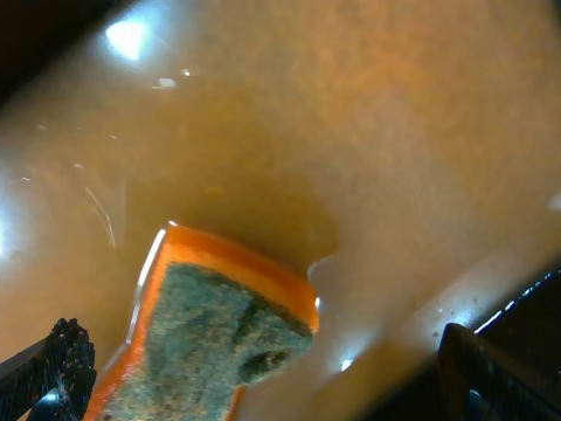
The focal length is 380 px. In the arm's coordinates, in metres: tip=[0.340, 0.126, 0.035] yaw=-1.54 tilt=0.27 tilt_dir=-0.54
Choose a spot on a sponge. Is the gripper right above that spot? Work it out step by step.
Sponge: at (226, 326)
Going straight down, the gripper lands at: (254, 317)
Offset right in the picture ≈ -0.008 m
Offset up in the picture ≈ -0.003 m
Picture right, in the arm's axes = (cos(yaw), sin(yaw)) = (cos(-1.54), sin(-1.54)) = (0.031, -1.000)
Picture up, in the arm's axes = (-sin(yaw), cos(yaw)) = (1.000, 0.031)
Move = offset right × picture right + offset up × picture up = -0.008 × (0.031, -1.000) + (-0.003) × (1.000, 0.031) = (-0.003, 0.008) m
New position = tip + move = (0.340, 0.126) + (-0.003, 0.008) = (0.337, 0.134) m
Distance to move = √((-0.003)² + 0.008²) = 0.009 m
Lined up (within 0.02 m)? 0.009 < 0.02, so yes
